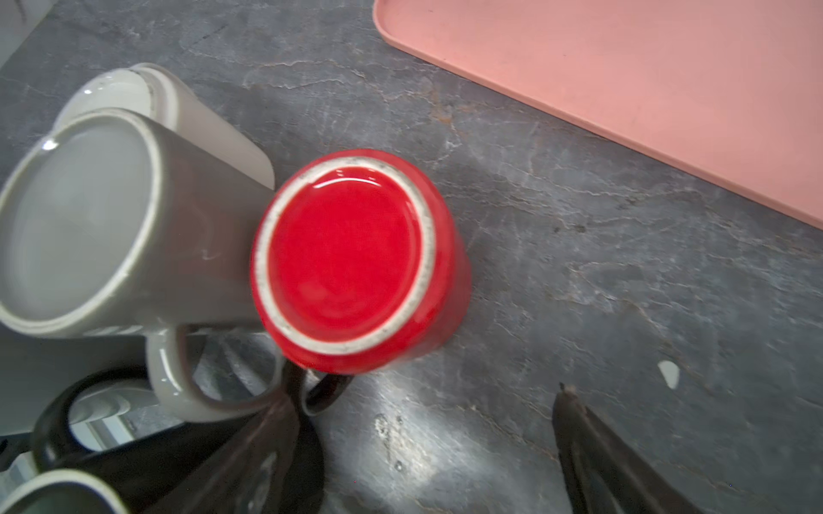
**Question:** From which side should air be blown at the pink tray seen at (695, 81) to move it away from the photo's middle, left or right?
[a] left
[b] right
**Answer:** a

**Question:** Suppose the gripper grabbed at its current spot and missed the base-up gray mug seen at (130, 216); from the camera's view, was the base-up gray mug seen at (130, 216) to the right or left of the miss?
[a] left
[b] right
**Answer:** a

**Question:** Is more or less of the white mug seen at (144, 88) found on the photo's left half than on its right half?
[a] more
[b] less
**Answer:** a

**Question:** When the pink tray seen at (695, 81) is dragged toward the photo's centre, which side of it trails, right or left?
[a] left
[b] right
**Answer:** b

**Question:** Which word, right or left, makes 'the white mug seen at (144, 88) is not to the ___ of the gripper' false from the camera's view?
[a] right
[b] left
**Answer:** b

